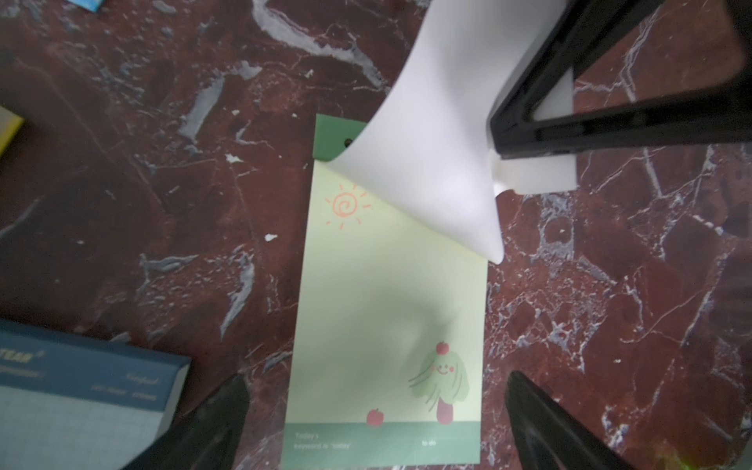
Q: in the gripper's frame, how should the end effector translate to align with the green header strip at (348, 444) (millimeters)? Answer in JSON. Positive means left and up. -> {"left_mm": 11, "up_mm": -36}
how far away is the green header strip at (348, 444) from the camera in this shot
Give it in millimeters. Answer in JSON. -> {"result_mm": 111}
